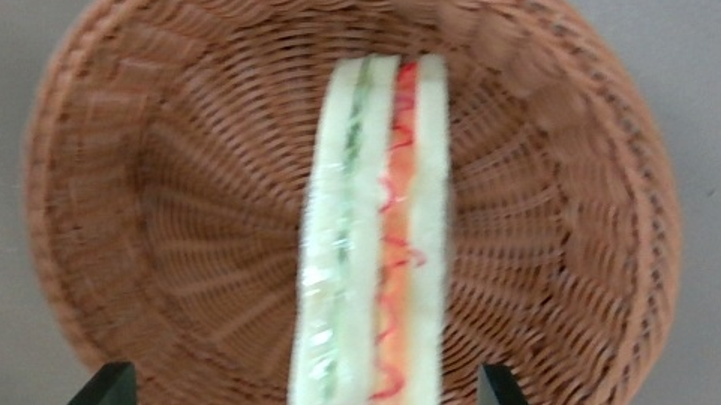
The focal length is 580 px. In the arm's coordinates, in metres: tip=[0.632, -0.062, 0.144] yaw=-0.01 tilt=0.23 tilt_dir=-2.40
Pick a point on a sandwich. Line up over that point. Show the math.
Sandwich: pixel (375, 269)
Going straight down, the gripper lands at: (337, 303)
Error right in the picture ≈ 0.012 m
Error up in the picture ≈ 0.009 m
Picture right, in the arm's axes = (cos(yaw), sin(yaw)) = (cos(-0.01), sin(-0.01)) = (1.000, -0.010)
Picture up, in the arm's axes = (-sin(yaw), cos(yaw)) = (0.010, 1.000)
Move = error right × picture right + error up × picture up = 0.012 × (1.000, -0.010) + 0.009 × (0.010, 1.000) = (0.012, 0.009) m
New position = tip + move = (0.632, -0.062) + (0.012, 0.009) = (0.644, -0.053) m
Length of the move = √(0.012² + 0.009²) = 0.015 m
Lined up already (within 0.02 m)? 0.015 < 0.02, so yes
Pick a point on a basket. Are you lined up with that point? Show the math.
Basket: pixel (98, 209)
Going straight down, the gripper lands at: (337, 303)
Error right in the picture ≈ -0.139 m
Error up in the picture ≈ -0.002 m
Picture right, in the arm's axes = (cos(yaw), sin(yaw)) = (cos(-0.01), sin(-0.01)) = (1.000, -0.010)
Picture up, in the arm's axes = (-sin(yaw), cos(yaw)) = (0.010, 1.000)
Move = error right × picture right + error up × picture up = -0.139 × (1.000, -0.010) + (-0.002) × (0.010, 1.000) = (-0.139, -0.001) m
New position = tip + move = (0.632, -0.062) + (-0.139, -0.001) = (0.493, -0.063) m
Length of the move = √((-0.139)² + (-0.001)²) = 0.139 m
Lined up (within 0.02 m)? 0.139 ≥ 0.02, so no
